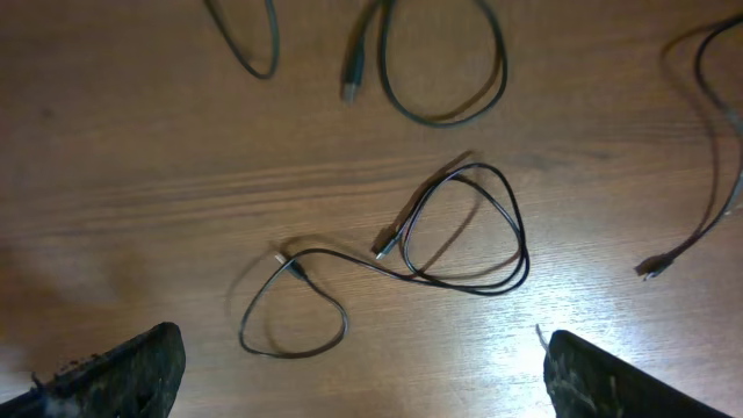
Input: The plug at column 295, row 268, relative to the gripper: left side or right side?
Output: left
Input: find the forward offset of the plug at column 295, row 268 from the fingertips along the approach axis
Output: roughly 19.9 centimeters
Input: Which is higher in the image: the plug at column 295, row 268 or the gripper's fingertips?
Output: the plug at column 295, row 268
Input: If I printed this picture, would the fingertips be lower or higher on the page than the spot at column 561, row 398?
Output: higher
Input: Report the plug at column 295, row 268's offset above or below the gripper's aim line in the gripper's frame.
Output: down: 11.0 centimeters
